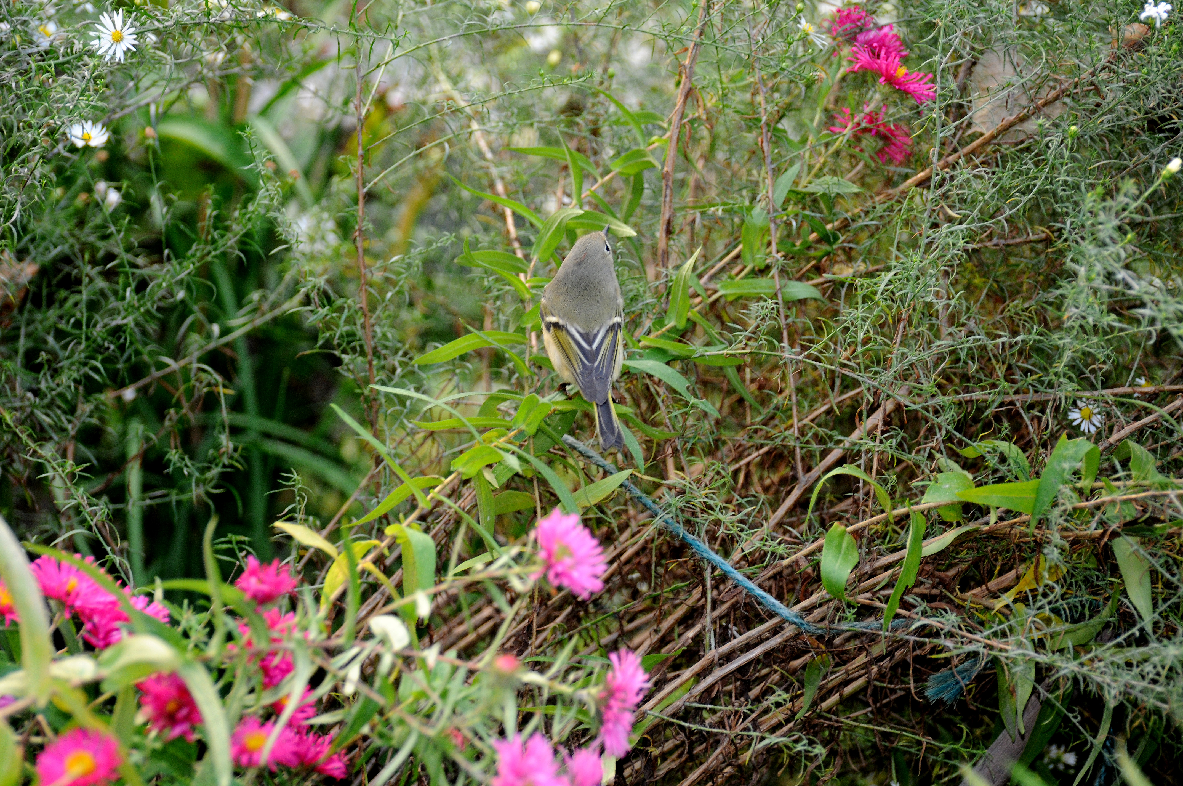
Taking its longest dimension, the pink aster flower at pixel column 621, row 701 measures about 3 cm.
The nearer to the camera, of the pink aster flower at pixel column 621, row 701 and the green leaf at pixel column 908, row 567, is the pink aster flower.
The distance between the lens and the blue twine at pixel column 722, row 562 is 44 cm.
